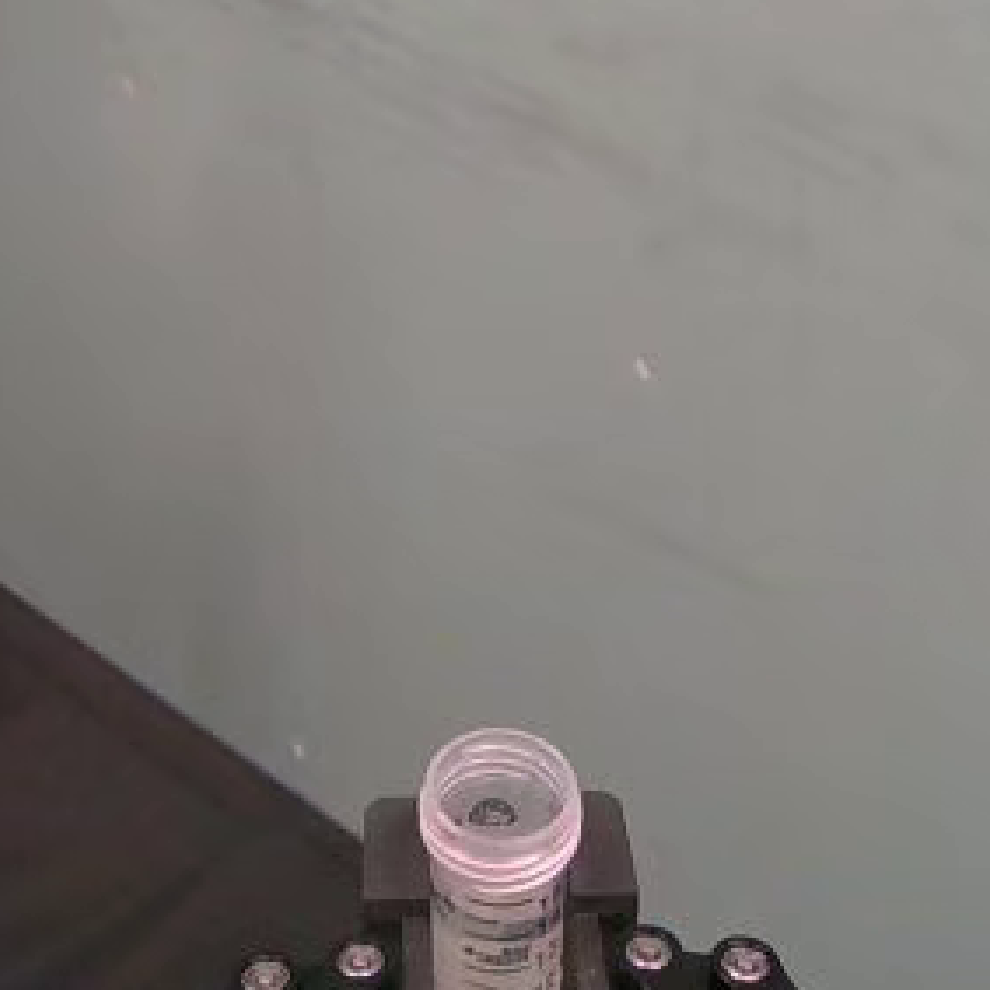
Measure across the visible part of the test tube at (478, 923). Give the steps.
Actual size ≈ 1.4 cm
Opposite edges: (432, 923), (561, 923)
Size in pixels = 561 − 432 = 129 px
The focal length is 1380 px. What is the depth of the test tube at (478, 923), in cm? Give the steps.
Depth = focal length × actual size ÷ size in pixels = 1380 × 1.4 ÷ 129 = 15.0 cm
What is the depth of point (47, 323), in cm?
93.3
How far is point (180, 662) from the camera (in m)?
0.933
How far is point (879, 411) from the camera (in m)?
0.663
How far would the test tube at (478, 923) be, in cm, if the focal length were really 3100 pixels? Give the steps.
Depth = focal length × actual size ÷ size in pixels = 3100 × 1.4 ÷ 129 = 33.6 cm
